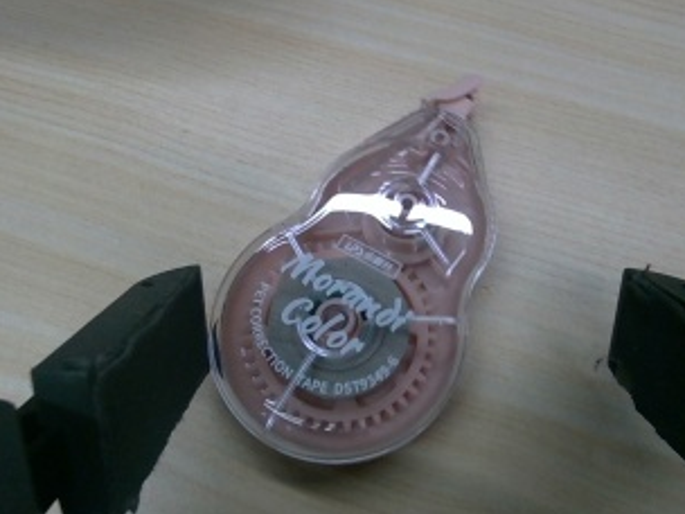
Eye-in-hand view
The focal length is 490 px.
**need distance the spot at (x=526, y=140) to the pink correction tape dispenser at (x=361, y=325)
(in cm)**
7.4

**Figure out whether the counter at (x=113, y=122) or the pink correction tape dispenser at (x=361, y=325) is nearer the camera.**
pink correction tape dispenser

**Is the distance from the camera to the spot at (x=532, y=278) smaller than the distance from the camera to the spot at (x=395, y=224)? (yes/no)**
No

**Distance from the counter at (x=113, y=122) to the spot at (x=521, y=204) (cm)?**
11.0

**Give me the difference in range between the spot at (x=343, y=113) and the spot at (x=546, y=300), the first being farther. (in cm)**
2.2

**Quick one: depth of the spot at (x=526, y=140) (cm)?**
12.6

**Taking 20 centimeters as the threshold, is the spot at (x=521, y=204) beyond it from the camera? (yes/no)**
No

**Estimate the distance between the camera and the spot at (x=404, y=197). (in cm)**
9.2

